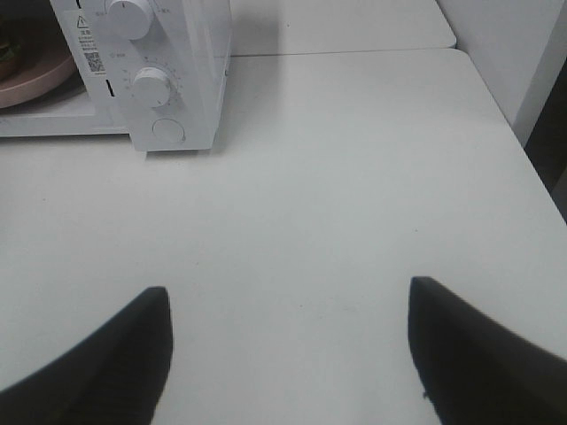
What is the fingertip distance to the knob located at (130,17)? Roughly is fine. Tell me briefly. approx 346 mm
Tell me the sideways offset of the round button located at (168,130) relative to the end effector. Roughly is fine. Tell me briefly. Best guess: 119 mm to the left.
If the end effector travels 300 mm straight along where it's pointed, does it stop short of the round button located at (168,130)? yes
